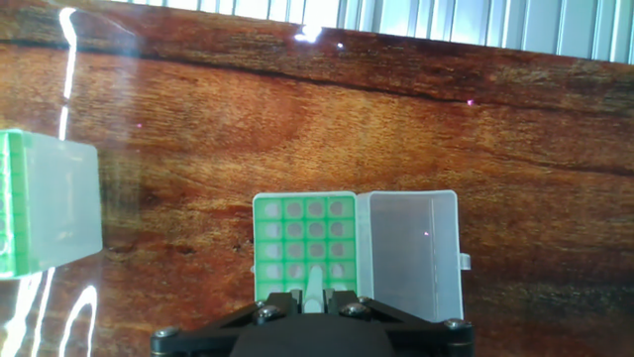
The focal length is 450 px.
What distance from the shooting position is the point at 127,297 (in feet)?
1.649

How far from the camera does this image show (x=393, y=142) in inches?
19.70

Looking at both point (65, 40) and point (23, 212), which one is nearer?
point (23, 212)

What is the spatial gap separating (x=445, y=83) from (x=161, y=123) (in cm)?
32.1

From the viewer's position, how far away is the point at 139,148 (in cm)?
50.6

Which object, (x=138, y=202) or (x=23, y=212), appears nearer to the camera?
(x=23, y=212)

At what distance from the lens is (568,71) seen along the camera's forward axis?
49.9 cm

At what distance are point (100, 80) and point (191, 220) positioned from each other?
0.619 ft

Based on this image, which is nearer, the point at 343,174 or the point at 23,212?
the point at 23,212

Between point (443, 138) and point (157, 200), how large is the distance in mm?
328

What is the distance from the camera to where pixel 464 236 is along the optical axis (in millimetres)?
497

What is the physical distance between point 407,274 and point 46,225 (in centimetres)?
35.7

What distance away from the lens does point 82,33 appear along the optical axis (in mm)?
510

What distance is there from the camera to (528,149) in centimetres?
49.7

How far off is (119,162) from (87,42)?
141 mm

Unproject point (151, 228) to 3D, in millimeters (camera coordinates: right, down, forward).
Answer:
(-190, 61, 504)

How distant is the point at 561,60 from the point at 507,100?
0.074 metres

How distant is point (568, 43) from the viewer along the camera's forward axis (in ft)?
1.647

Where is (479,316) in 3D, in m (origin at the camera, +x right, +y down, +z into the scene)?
(0.176, 0.156, 0.495)

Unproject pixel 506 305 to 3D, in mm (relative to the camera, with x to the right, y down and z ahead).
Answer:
(205, 144, 494)

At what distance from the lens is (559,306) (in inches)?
19.40
